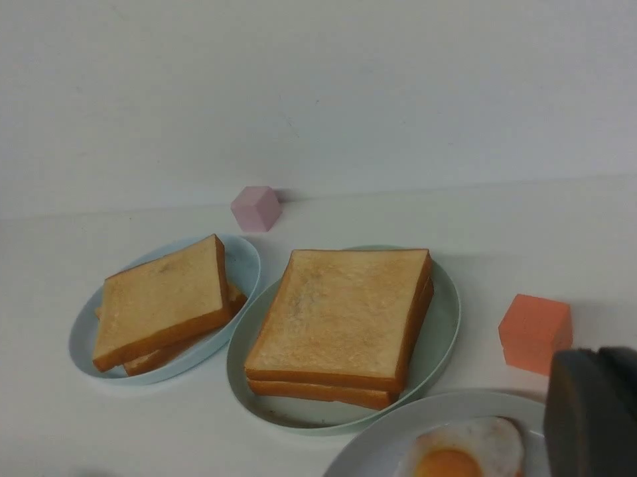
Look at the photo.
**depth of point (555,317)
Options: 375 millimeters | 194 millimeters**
375 millimeters

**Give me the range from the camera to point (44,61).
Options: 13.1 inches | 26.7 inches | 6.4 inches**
26.7 inches

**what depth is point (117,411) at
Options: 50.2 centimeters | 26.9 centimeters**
50.2 centimeters

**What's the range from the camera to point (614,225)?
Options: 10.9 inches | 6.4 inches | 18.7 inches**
18.7 inches

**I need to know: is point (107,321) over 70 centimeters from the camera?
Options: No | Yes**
No

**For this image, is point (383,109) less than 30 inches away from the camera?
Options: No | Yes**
Yes

